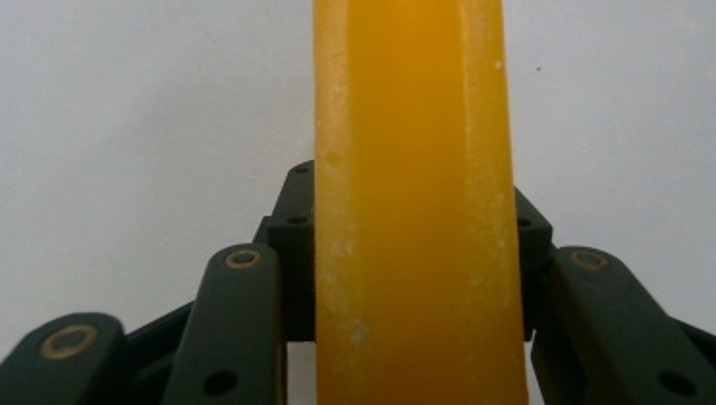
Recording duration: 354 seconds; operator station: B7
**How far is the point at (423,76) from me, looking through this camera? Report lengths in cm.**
7.2 cm

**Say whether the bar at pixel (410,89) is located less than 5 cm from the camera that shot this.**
No

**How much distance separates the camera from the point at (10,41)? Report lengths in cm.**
13.3 cm

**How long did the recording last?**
The recording lasted 354 seconds.

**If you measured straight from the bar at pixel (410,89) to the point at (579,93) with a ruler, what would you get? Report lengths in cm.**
9.0 cm

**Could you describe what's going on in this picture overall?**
A long yellow-orange object with a slightly scuffed, whitish-speckled surface runs up the middle of the view. Black gripper linkages with brass-colored rings at their joints sit on either side of it. Behind everything is a plain, pale grey surface.

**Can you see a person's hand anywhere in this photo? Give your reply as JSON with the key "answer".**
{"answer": "no"}

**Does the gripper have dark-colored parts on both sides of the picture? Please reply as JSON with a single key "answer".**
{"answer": "yes"}

